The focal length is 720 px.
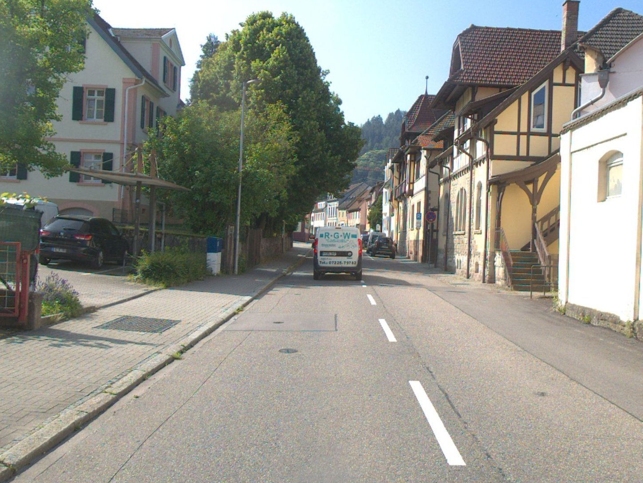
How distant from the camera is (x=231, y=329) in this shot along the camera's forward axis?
39.1 feet

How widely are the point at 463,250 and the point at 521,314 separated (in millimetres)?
17292

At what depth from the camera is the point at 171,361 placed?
8919 millimetres

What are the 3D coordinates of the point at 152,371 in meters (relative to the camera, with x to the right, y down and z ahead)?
(-1.87, 1.36, 8.00)

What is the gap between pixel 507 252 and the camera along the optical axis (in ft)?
83.2

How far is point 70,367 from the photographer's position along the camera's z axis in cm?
768

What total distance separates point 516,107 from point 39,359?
22256 millimetres

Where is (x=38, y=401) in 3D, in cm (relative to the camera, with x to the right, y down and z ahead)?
(-242, 130, 623)

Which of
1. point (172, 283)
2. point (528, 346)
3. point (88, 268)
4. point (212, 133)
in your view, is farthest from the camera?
point (212, 133)

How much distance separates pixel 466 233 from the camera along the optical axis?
3183 centimetres

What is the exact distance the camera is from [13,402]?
6158 millimetres

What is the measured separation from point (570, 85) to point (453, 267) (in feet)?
36.3

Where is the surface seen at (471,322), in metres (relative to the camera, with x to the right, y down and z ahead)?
(2.89, 1.49, 13.66)

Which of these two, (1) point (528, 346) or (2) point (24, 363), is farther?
(1) point (528, 346)

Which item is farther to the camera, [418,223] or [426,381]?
[418,223]

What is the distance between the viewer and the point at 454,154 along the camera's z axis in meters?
35.4

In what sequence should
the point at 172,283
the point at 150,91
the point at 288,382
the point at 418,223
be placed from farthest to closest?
the point at 418,223 > the point at 150,91 > the point at 172,283 > the point at 288,382

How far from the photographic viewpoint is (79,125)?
38.1 metres

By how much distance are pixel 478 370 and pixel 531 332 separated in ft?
13.9

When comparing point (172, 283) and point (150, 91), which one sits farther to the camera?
point (150, 91)

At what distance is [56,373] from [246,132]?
20.0 meters

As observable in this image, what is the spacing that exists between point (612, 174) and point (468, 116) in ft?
54.1

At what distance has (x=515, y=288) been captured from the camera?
2378 centimetres
